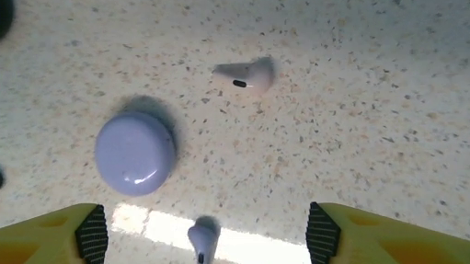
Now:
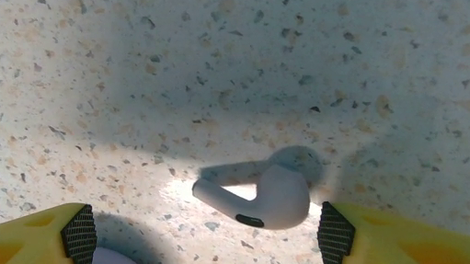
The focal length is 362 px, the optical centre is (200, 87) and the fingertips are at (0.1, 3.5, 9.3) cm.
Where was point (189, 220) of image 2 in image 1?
[194, 97]
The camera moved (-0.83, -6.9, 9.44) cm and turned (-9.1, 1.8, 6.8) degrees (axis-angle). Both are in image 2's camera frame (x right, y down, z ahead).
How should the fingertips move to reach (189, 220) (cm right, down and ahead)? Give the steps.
Match in image 1: (194, 97)
Lens distortion: small
With the camera's turn undone = (194, 97) rotated by (9.1, -1.8, -6.8) degrees = (180, 41)
Disparity in y = 41 − 220 = -179 px
Pixels from centre = 41 − 87 = -46 px
Depth = (focal length × move down − pixels from centre × move ahead) / disparity = (362 × (-6.9) − (-46) × 9.44) / (-179) = (-2497.8 − (-434.24)) / (-179) = -2063.56 / (-179) = 11.5 cm
Right of the camera = (x − centre x) × depth / focal length = (189 − 200) × 11.5 / 362 = -0.3 cm
Down from the camera = (y − centre y) × depth / focal length = (220 − 87) × 11.5 / 362 = 4.2 cm
Offset = (right, down, depth) − fingertips = (-0.3, 4.2, 11.5) − (0.1, 3.5, 9.3) = (-0.4, 0.7, 2.2) cm
Would closing now pinch that exact spot? no
